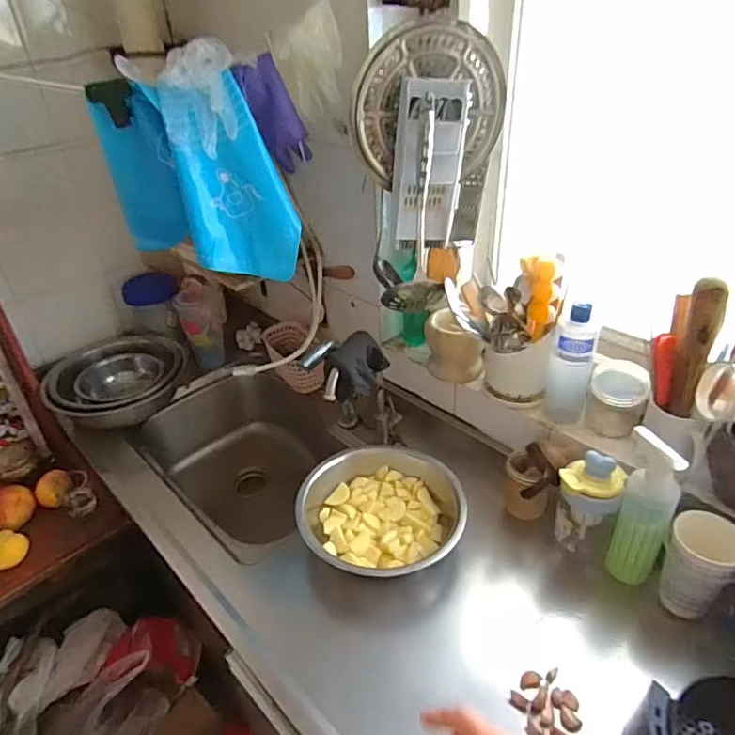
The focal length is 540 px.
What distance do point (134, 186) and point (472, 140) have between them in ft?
1.763

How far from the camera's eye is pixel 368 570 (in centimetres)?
82.2

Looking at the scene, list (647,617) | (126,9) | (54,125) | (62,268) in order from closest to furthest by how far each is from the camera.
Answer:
(647,617), (126,9), (54,125), (62,268)

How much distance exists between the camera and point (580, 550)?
2.853 feet

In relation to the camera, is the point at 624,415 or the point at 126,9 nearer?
the point at 624,415

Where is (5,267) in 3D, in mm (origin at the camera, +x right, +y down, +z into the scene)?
(-829, -229, 1242)

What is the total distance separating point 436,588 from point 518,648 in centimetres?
37.6

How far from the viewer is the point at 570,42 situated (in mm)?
833

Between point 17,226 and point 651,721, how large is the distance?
1436 millimetres

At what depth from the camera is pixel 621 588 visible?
0.819 metres

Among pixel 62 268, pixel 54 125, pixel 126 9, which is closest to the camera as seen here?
pixel 126 9

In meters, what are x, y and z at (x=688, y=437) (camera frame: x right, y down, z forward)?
(0.444, 0.097, 0.750)

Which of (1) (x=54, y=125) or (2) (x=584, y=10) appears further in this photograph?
(1) (x=54, y=125)

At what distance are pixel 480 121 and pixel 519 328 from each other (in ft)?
1.074

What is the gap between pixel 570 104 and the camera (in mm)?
883

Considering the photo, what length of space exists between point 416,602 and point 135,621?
0.688 meters

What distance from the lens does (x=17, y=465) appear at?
3.976ft

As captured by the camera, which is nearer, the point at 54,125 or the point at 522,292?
the point at 522,292

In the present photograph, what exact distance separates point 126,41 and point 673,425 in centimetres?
118.6

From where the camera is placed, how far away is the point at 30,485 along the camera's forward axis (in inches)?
48.16

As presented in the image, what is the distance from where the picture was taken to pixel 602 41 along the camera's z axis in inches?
32.09

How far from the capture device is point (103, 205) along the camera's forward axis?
1.289 metres

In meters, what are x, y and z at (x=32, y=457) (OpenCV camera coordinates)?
(-0.771, 0.206, 1.248)
